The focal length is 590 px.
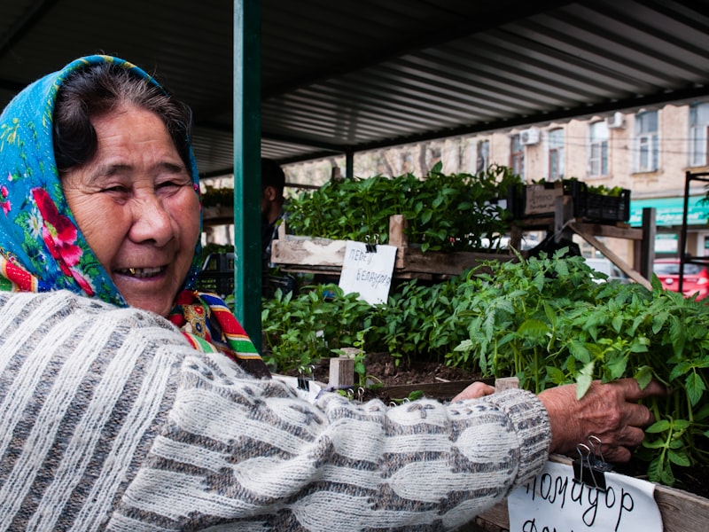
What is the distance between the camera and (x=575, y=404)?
1.33 metres

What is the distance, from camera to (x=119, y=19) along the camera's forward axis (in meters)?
4.35

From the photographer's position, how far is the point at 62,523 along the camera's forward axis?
82 centimetres

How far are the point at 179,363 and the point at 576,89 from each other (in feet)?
17.7

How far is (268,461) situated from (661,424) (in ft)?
3.45

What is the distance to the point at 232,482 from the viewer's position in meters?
0.85

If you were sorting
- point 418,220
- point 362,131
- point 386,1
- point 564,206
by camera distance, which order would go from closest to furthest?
point 418,220 → point 386,1 → point 564,206 → point 362,131

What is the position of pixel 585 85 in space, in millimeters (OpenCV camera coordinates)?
(2068, -1615, 5293)

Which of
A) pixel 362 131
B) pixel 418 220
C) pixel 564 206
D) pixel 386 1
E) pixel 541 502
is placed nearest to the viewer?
pixel 541 502

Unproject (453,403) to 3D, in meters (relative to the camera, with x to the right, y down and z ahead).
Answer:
(0.20, 0.27, 1.17)

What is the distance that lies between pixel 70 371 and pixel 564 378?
3.99 ft

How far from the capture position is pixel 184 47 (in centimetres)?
491

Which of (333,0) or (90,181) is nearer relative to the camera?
(90,181)

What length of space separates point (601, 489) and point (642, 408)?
28cm

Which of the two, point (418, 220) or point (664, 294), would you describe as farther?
point (418, 220)

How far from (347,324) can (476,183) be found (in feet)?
4.14

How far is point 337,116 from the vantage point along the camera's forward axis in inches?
272

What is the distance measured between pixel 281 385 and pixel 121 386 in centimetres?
27

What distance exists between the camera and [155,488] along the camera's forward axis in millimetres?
818

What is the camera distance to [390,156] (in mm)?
31656

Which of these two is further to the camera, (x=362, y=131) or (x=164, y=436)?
(x=362, y=131)

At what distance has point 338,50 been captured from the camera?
4.80 metres

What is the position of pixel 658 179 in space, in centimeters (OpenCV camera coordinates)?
(1144, -326, 2227)
